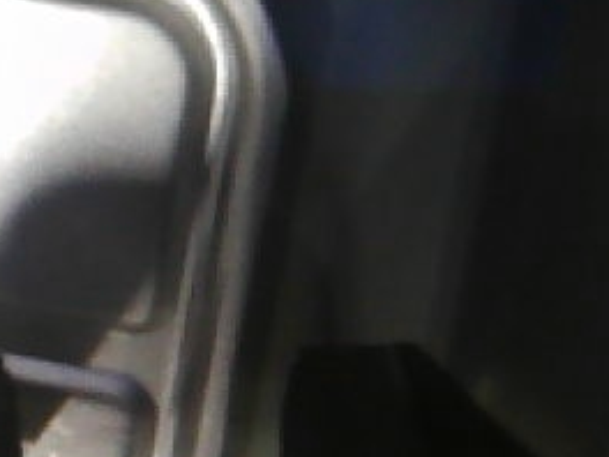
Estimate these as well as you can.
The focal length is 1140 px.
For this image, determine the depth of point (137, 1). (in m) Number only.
0.119
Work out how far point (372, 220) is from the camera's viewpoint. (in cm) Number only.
13.1
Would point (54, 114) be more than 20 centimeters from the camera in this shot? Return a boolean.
False
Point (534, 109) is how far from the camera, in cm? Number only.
12.6
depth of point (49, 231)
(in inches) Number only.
5.0
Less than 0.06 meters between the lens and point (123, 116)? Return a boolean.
False
